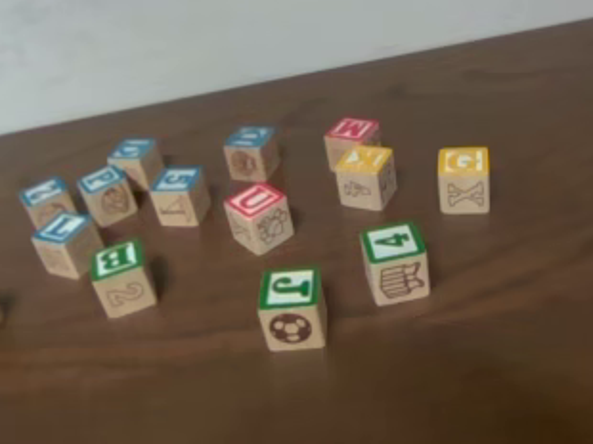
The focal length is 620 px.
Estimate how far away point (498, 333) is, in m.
0.30
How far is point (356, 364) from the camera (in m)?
0.30
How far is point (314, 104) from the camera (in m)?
0.56
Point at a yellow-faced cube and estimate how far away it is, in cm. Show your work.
Location: (364, 171)
Opposite edges: (362, 145), (370, 208)
Apparent span = √((370 − 362)² + (208 − 145)²) = 64 px
Real span ≈ 4.2 cm
Distance = focal length × real span ÷ apparent span = 620 × 4.2 ÷ 64 = 40.7 cm
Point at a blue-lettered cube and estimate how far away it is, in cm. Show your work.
Location: (106, 190)
Opposite edges: (97, 170), (117, 218)
Apparent span = √((117 − 97)² + (218 − 170)²) = 52 px
Real span ≈ 3.8 cm
Distance = focal length × real span ÷ apparent span = 620 × 3.8 ÷ 52 = 45.3 cm
